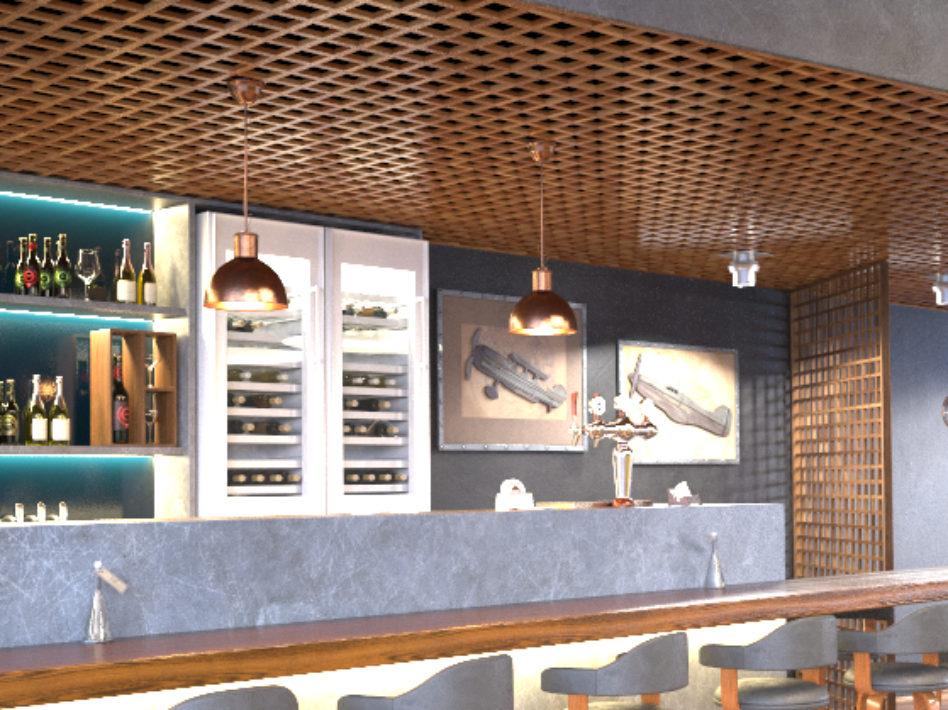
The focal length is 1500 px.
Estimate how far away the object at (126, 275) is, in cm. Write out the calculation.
Edges: (126, 238), (126, 303)
Actual size: about 26.7 cm
Apparent size = 303 - 238 = 65 px
Depth = focal length * actual size / apparent size = 1500 * 26.7 / 65 = 616.2 cm
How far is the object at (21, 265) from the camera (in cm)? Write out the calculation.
Edges: (22, 236), (18, 295)
Actual size: about 23.5 cm
Apparent size = sqrt((22 - 18)^2 + (295 - 236)^2) = 59 px
Depth = focal length * actual size / apparent size = 1500 * 23.5 / 59 = 597.5 cm
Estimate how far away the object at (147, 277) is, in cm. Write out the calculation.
Edges: (146, 242), (147, 305)
Actual size: about 26.3 cm
Apparent size = sqrt((147 - 146)^2 + (305 - 242)^2) = 63 px
Depth = focal length * actual size / apparent size = 1500 * 26.3 / 63 = 626.2 cm
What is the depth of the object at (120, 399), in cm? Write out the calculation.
Edges: (119, 355), (118, 443)
Actual size: about 36.3 cm
Apparent size = sqrt((119 - 118)^2 + (443 - 355)^2) = 88 px
Depth = focal length * actual size / apparent size = 1500 * 36.3 / 88 = 618.7 cm
